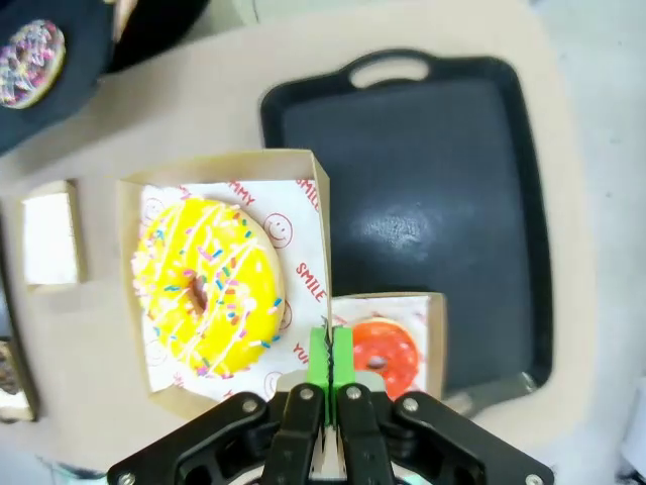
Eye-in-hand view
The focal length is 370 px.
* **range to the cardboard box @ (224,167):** 0.165 m
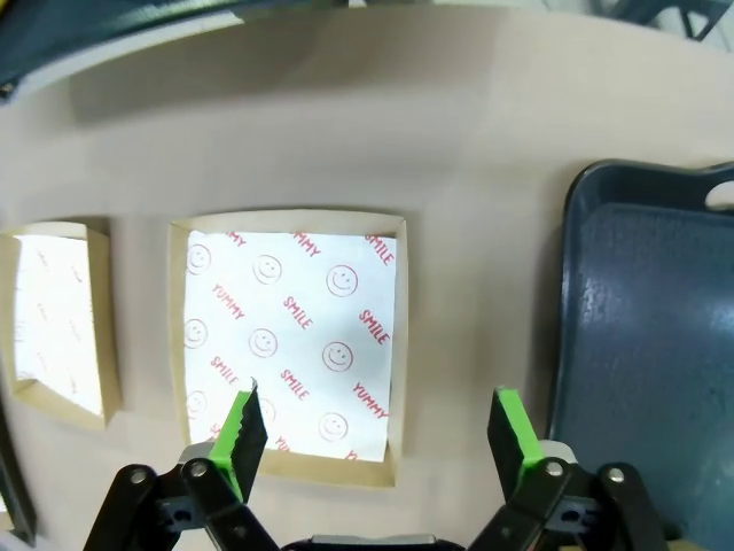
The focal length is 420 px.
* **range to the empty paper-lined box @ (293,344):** 0.236 m
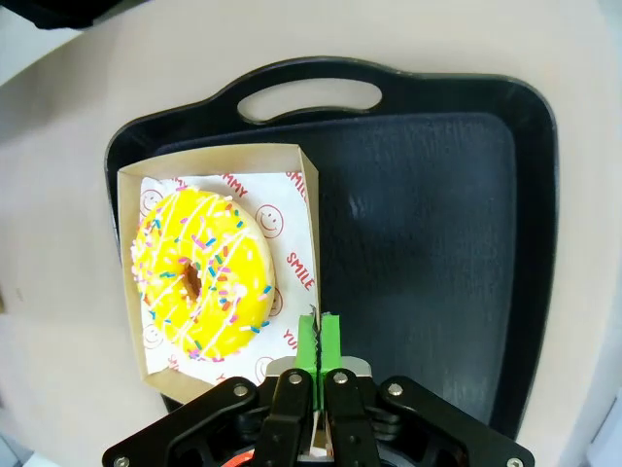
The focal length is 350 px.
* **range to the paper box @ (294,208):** 0.168 m
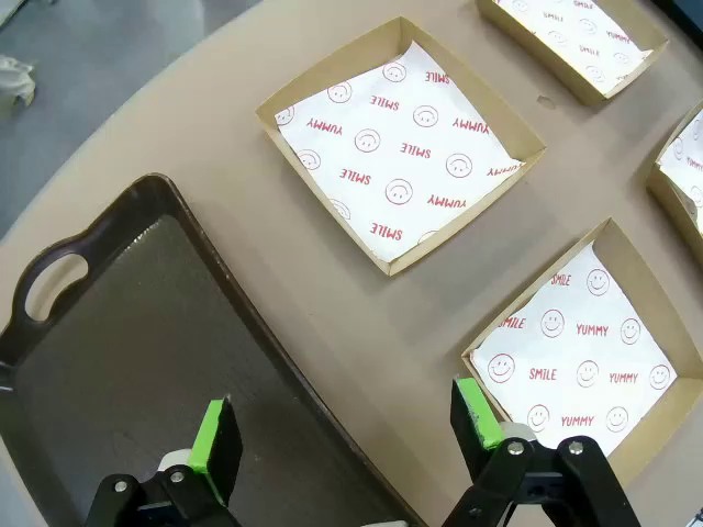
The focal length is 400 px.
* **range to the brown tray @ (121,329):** 0.255 m
